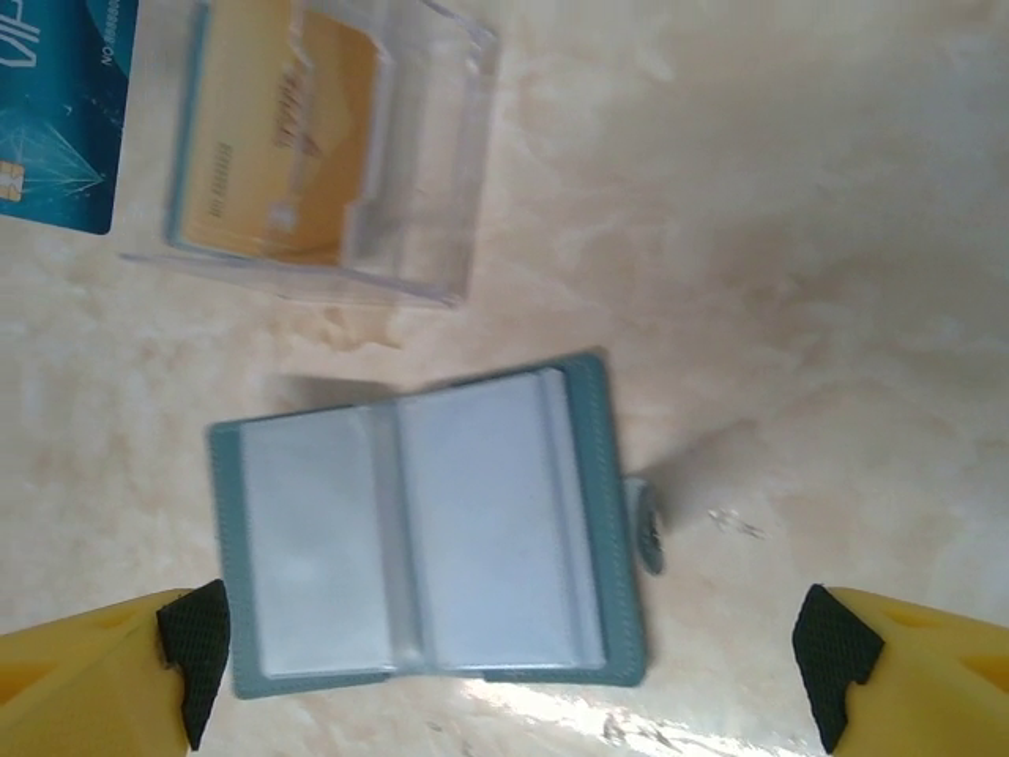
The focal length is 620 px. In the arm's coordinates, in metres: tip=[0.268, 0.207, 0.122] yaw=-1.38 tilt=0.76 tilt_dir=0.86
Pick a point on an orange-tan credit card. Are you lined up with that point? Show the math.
Orange-tan credit card: at (284, 150)
Where the gripper would land, going straight down: (689, 537)
Gap right in the image ≈ -0.119 m
Gap up in the image ≈ 0.131 m
Image right, in the arm's axes = (cos(yaw), sin(yaw)) = (cos(-1.38), sin(-1.38)) = (0.190, -0.982)
Image up, in the arm's axes = (-sin(yaw), cos(yaw)) = (0.982, 0.190)
Move = gap right * image right + gap up * image up = -0.119 * (0.190, -0.982) + 0.131 * (0.982, 0.190) = (0.106, 0.142) m
Goal = tip + move = (0.268, 0.207) + (0.106, 0.142) = (0.374, 0.349) m
Distance to move = sqrt(0.106^2 + 0.142^2) = 0.177 m
Lined up (within 0.02 m)? 0.177 >= 0.02, so no
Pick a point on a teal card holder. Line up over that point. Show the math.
Teal card holder: at (426, 529)
Where the gripper would land, going straight down: (689, 537)
Gap right in the image ≈ -0.092 m
Gap up in the image ≈ -0.001 m
Image right, in the arm's axes = (cos(yaw), sin(yaw)) = (cos(-1.38), sin(-1.38)) = (0.190, -0.982)
Image up, in the arm's axes = (-sin(yaw), cos(yaw)) = (0.982, 0.190)
Move = gap right * image right + gap up * image up = -0.092 * (0.190, -0.982) + (-0.001) * (0.982, 0.190) = (-0.018, 0.090) m
Goal = tip + move = (0.268, 0.207) + (-0.018, 0.090) = (0.250, 0.297) m
Distance to move = sqrt((-0.018)^2 + 0.090^2) = 0.092 m
Lined up before moving (within 0.02 m)? 0.092 >= 0.02, so no
